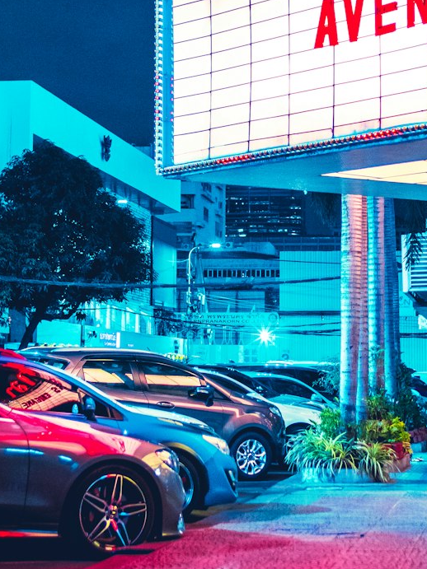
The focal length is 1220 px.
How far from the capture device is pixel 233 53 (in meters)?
15.0

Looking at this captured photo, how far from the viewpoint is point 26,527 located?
1019 cm

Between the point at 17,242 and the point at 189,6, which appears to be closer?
the point at 189,6

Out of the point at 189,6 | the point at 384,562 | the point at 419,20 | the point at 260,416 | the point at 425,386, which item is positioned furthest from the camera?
the point at 425,386

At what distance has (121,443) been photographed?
1050cm

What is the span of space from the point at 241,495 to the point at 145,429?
15.0 ft

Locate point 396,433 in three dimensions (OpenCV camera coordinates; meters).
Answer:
(2.88, 2.35, 19.28)

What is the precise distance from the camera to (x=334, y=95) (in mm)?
13885

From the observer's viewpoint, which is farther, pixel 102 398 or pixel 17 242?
pixel 17 242

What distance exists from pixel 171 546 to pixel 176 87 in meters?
6.78

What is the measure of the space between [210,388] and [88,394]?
6.39 m

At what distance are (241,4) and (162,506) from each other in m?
6.91

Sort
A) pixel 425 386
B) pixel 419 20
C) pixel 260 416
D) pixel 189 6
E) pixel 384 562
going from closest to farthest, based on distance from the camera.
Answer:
pixel 384 562 < pixel 419 20 < pixel 189 6 < pixel 260 416 < pixel 425 386

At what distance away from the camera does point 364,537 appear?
11.7 metres

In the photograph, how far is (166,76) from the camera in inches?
620

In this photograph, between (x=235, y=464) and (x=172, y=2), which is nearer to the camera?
(x=235, y=464)

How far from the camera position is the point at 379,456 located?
1811 cm

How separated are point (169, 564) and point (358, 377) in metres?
9.66

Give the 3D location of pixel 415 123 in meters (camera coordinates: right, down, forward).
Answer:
(2.16, -1.72, 12.94)

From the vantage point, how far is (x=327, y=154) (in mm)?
14101

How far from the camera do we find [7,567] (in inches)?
394

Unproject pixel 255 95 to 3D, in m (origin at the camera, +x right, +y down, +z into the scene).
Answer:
(0.52, -2.32, 14.80)

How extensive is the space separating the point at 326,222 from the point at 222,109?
49.3ft
